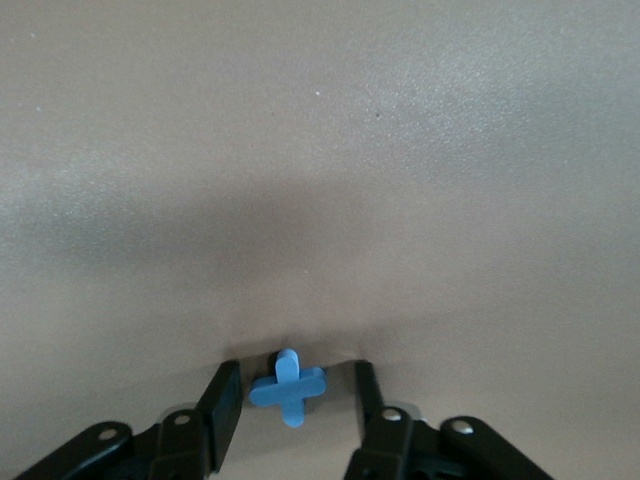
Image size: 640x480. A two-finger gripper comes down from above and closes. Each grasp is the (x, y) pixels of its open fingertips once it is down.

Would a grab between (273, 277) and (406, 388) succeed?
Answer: No

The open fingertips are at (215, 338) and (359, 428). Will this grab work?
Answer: Yes

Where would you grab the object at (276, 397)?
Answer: [[239, 353], [337, 413]]

